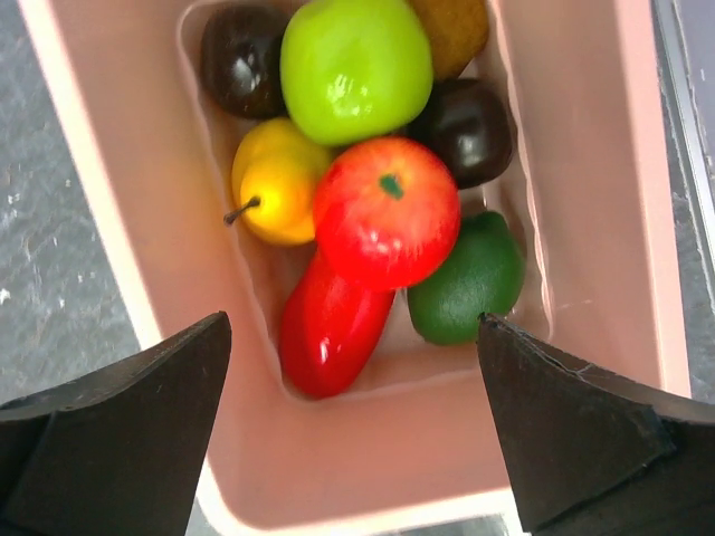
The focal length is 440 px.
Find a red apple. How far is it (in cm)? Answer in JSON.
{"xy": [385, 201], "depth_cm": 20.1}
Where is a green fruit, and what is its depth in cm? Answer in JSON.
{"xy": [480, 278], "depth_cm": 25.0}
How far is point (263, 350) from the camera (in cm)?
28.2
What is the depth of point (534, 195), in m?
0.262
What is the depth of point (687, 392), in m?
0.171
